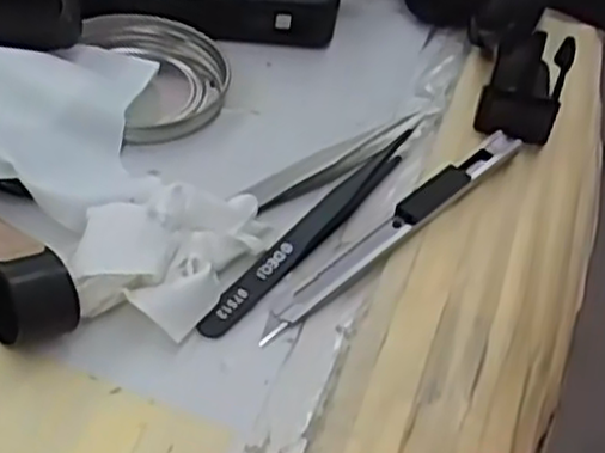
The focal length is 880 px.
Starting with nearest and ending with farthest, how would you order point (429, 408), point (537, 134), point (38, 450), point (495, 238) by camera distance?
point (38, 450), point (429, 408), point (495, 238), point (537, 134)

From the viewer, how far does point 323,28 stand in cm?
40.2

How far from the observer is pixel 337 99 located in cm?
38.6

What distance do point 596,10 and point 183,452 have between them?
330mm

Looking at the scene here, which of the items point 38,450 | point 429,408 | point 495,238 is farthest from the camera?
point 495,238

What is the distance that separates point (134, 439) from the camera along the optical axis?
0.248 metres

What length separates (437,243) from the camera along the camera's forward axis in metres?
0.317

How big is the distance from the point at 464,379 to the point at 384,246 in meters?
0.057

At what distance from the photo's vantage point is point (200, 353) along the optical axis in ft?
0.895

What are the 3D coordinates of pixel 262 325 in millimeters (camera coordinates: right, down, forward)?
(-13, 32, 286)

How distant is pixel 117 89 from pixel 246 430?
0.156 meters

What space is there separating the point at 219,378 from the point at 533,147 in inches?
6.68

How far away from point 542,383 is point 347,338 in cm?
6.5

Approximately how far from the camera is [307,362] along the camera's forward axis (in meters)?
0.281

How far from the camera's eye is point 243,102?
1.227 ft

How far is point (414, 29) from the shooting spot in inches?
17.28

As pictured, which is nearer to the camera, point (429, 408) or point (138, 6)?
point (429, 408)

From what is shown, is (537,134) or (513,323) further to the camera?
(537,134)

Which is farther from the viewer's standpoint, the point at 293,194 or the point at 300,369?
the point at 293,194

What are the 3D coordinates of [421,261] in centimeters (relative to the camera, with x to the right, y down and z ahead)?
(4.1, 1.2, 31.2)

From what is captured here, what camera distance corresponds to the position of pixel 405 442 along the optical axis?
264 mm

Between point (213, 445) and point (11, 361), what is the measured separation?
6.7 centimetres

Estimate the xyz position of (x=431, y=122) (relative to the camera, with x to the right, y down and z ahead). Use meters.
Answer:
(0.053, -0.044, 0.381)
